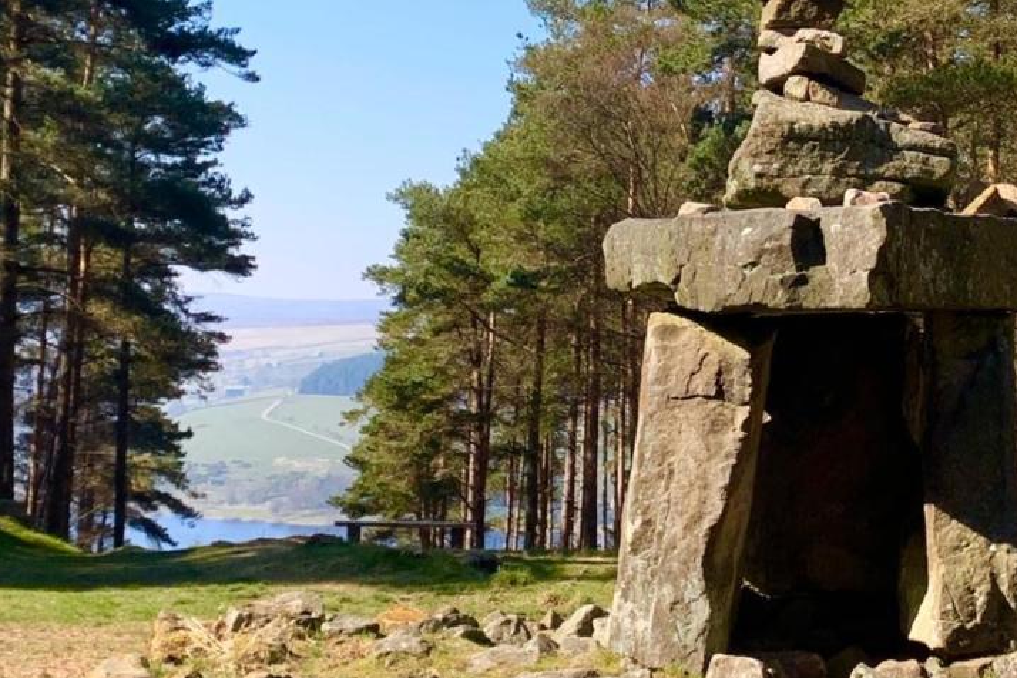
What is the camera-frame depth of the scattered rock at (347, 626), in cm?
960.2
